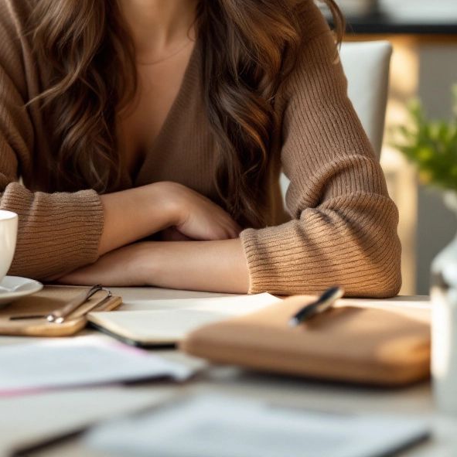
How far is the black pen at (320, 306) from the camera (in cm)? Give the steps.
Opposite edges: (292, 325), (342, 289)
True span parallel to the image plane ≈ 5.1 cm
Apparent span = √((342 - 292)² + (325 - 289)²) = 62 px
Focal length ≈ 1290 px
Depth = focal length × true span / apparent span = 1290 × 5.1 / 62 = 106.1 cm
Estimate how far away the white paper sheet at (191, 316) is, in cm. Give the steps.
Opposite edges: (88, 315), (280, 301)
True span parallel to the image plane ≈ 17.0 cm
Apparent span = √((280 - 88)² + (315 - 301)²) = 193 px
Depth = focal length × true span / apparent span = 1290 × 17.0 / 193 = 113.6 cm
